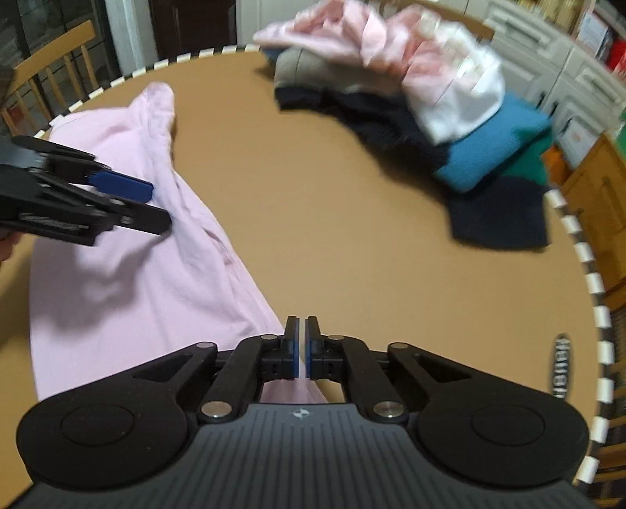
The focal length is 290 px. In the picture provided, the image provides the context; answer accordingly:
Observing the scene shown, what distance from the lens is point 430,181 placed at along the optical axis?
0.27m

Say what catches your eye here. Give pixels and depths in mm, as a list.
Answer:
- pink shirt (129, 274): 183 mm

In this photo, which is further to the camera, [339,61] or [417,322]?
[339,61]

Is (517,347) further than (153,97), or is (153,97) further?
(153,97)

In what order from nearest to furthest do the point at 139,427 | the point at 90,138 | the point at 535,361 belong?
the point at 139,427
the point at 535,361
the point at 90,138

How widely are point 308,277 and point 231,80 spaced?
341mm

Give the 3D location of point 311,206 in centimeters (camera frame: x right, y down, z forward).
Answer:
(0.8, -4.5, 24.6)

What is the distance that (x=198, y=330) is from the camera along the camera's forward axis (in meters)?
0.17

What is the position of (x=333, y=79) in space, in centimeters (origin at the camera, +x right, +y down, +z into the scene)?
(3.9, -22.5, 31.4)

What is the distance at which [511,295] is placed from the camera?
0.705 ft

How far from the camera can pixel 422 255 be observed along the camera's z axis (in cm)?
22.9

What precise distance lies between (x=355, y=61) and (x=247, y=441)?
368 millimetres

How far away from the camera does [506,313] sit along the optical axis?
0.21 metres

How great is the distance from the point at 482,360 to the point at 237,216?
23.2 centimetres

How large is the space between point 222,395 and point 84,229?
138 mm

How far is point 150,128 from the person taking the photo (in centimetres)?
25.0

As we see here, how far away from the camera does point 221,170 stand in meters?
0.26

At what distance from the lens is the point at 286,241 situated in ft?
0.74
